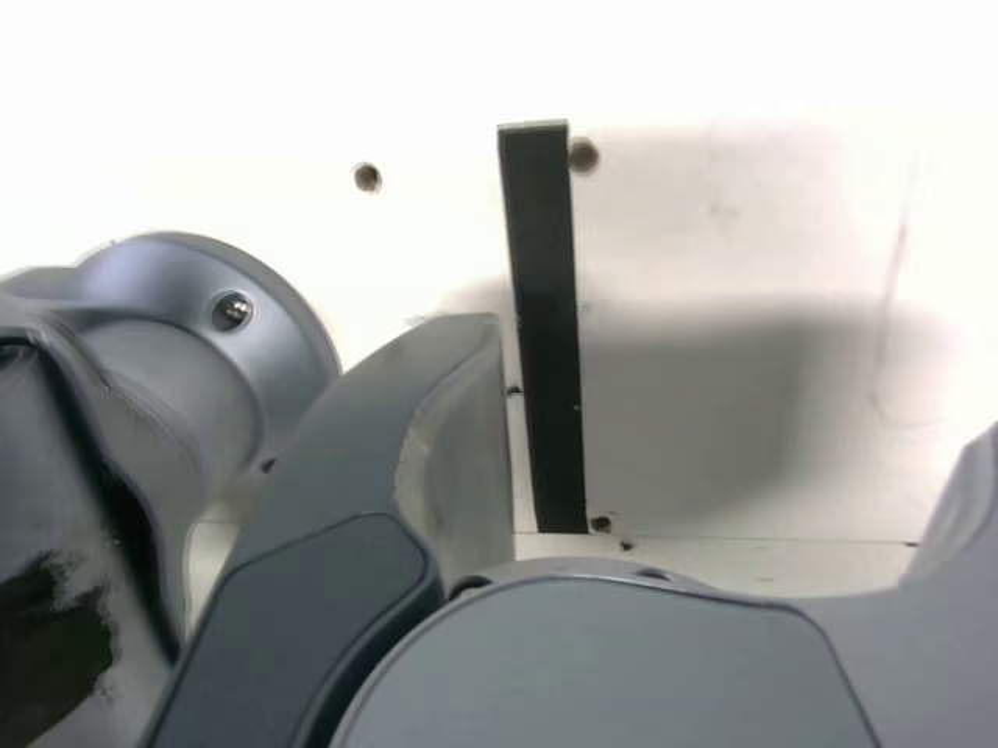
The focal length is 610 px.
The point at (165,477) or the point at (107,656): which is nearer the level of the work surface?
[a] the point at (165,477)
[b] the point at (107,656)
a
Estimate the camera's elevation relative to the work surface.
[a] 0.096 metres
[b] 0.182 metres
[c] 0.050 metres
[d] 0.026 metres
b
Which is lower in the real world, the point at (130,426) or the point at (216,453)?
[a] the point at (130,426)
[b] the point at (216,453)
b
